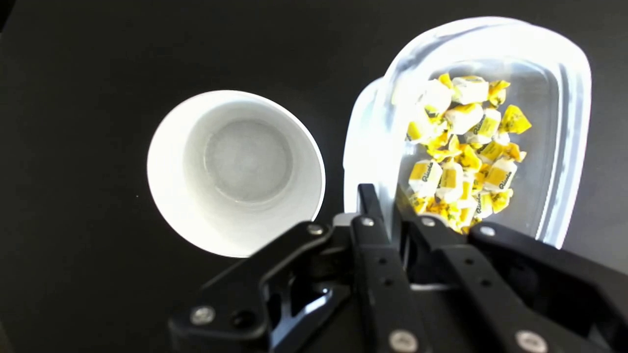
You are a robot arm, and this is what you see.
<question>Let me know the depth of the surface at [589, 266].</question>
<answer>0.102 m</answer>
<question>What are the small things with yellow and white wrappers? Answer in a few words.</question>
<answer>Wrapped candies</answer>
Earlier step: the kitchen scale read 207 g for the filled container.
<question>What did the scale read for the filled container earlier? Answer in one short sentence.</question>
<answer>The scale read 207 g.</answer>
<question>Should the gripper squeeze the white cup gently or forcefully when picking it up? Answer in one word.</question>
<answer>Gently</answer>
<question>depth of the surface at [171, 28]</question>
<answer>0.361 m</answer>
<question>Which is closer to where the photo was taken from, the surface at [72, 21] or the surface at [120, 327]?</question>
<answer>the surface at [72, 21]</answer>
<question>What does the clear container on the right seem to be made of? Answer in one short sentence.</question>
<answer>It seems to be made of clear plastic.</answer>
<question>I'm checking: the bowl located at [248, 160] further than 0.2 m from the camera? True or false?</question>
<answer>true</answer>
